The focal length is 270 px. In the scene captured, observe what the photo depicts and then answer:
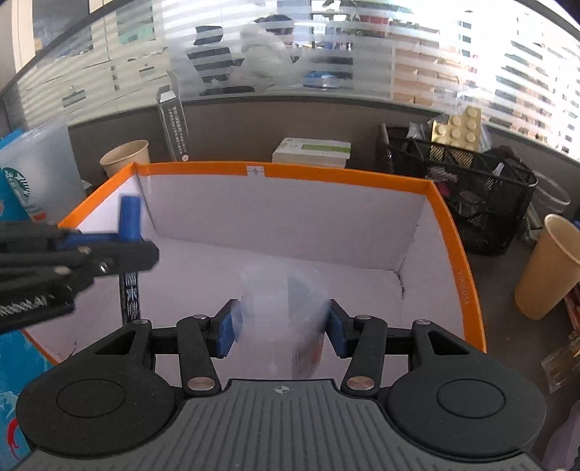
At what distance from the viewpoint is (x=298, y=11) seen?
24.2cm

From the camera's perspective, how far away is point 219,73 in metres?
0.321

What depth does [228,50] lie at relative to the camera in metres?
0.295

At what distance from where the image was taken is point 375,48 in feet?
0.827

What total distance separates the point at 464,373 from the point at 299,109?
1.129 feet

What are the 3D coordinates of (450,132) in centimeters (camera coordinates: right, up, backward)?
(21.4, 13.7, -27.1)

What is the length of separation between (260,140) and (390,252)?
0.795 feet

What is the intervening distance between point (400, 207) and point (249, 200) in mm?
130

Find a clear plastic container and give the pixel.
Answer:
(283, 312)

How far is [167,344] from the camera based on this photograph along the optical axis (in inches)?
3.28

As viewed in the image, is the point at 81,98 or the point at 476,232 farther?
the point at 81,98

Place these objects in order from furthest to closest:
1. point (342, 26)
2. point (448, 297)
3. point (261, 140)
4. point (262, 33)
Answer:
point (261, 140), point (262, 33), point (342, 26), point (448, 297)

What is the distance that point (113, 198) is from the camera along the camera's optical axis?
0.762 feet

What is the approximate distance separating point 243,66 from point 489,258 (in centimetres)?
40.2

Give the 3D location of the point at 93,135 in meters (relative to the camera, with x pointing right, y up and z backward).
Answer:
(-0.384, 0.216, -0.427)

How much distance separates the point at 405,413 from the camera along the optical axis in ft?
0.142

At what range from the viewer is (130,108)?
15.10 inches

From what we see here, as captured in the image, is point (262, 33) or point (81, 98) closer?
point (262, 33)
